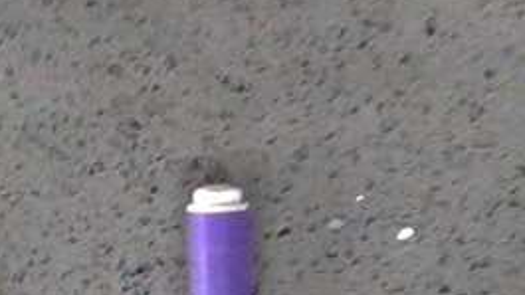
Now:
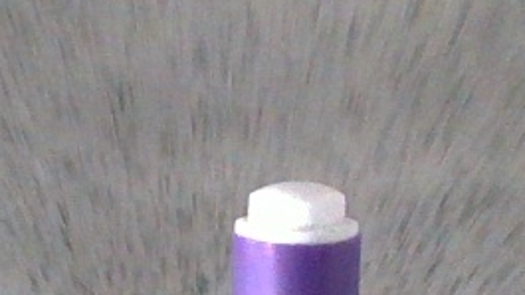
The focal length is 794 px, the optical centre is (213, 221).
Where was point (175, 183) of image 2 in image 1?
[104, 41]
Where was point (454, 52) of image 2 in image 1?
out of view
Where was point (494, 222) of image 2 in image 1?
[386, 52]
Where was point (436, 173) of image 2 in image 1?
[333, 11]
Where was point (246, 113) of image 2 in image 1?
out of view
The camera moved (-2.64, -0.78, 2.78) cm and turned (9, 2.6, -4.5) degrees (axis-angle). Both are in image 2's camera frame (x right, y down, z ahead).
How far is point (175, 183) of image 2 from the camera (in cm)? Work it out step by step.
In image 1: (104, 41)
Lens distortion: small
With the camera's turn undone = (104, 41) rotated by (-9, -2.6, 4.5) degrees = (79, 159)
Parallax in x = 79 - 175 = -96 px
Pixels from centre = 79 - 213 = -134 px
Depth = (focal length · move right - pixels from centre · move ahead) / parallax = (794 · (-2.64) - (-134) · 2.78) / (-96) = (-2096.16 - (-372.52)) / (-96) = -1723.64 / (-96) = 18.0 cm
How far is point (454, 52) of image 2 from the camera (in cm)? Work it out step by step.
In image 1: out of view, so can't triangulate
Depth by eye ≈ 18.2 cm
